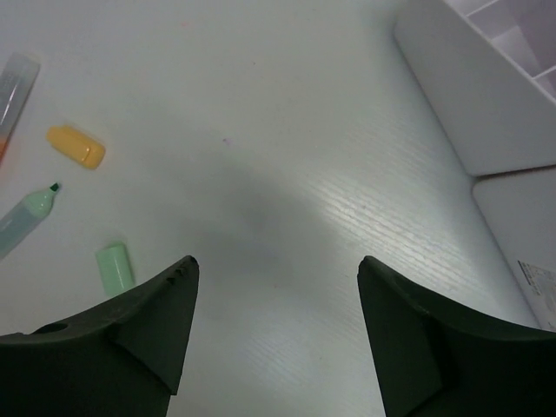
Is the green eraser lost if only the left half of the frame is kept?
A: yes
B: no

B

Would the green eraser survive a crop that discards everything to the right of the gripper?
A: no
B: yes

B

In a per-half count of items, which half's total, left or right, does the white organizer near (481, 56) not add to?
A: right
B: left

B

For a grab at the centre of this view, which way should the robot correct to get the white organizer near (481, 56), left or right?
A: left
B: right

B

